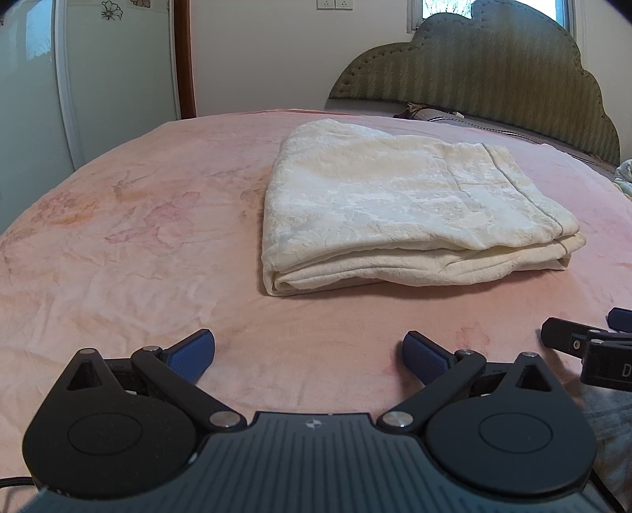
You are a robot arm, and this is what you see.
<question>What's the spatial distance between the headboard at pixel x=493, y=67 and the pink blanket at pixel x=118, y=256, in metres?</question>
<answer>1.735 metres.</answer>
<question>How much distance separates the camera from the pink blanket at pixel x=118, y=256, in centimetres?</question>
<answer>23.4 centimetres.</answer>
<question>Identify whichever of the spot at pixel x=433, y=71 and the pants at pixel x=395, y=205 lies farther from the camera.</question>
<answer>The spot at pixel x=433, y=71.</answer>
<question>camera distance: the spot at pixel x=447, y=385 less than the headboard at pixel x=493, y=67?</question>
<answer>Yep.</answer>
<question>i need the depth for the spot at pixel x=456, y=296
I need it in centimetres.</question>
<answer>19.7 centimetres.</answer>
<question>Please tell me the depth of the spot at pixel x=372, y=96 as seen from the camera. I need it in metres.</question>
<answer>1.289 metres.</answer>
